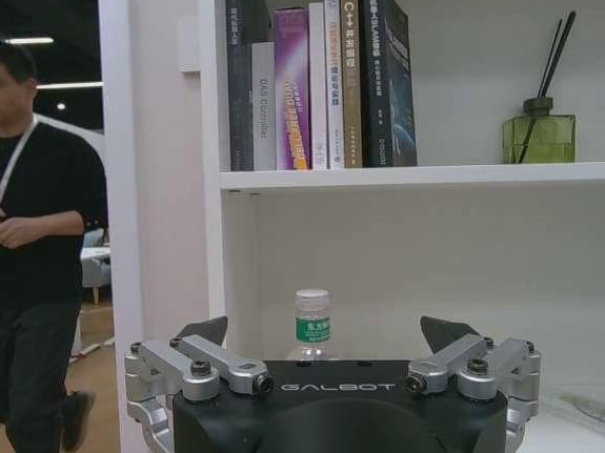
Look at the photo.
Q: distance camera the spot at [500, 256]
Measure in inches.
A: 26.3 inches
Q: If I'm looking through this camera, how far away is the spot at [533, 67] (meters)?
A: 0.650 meters
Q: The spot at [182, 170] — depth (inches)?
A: 27.6 inches
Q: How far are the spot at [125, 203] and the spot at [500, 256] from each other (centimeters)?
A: 62.9 centimeters
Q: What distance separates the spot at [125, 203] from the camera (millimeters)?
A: 705 millimeters
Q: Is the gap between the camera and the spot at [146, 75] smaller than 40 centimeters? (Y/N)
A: N
